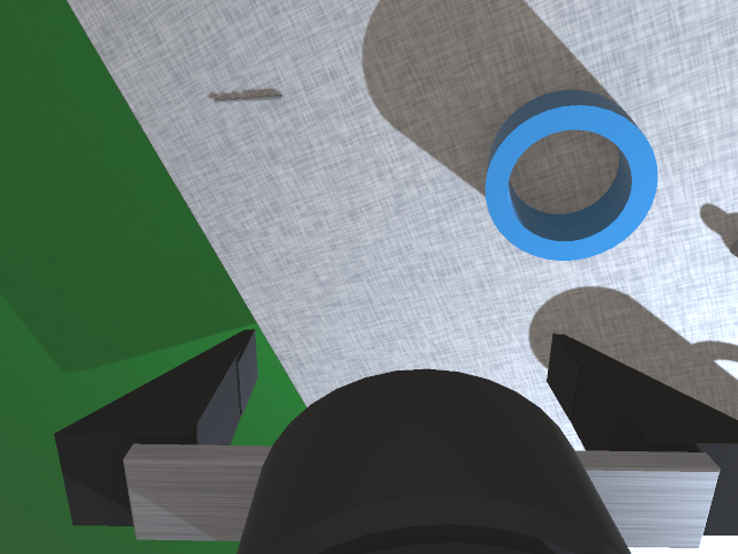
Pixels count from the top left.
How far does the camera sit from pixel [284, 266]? 0.494 metres
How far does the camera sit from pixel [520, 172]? 0.407 metres
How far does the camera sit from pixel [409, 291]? 0.478 metres
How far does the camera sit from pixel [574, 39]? 0.357 metres
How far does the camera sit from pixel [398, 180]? 0.431 metres
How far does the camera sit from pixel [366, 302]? 0.494 metres
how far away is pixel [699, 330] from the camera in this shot 0.436 metres
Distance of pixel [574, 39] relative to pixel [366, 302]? 0.262 metres
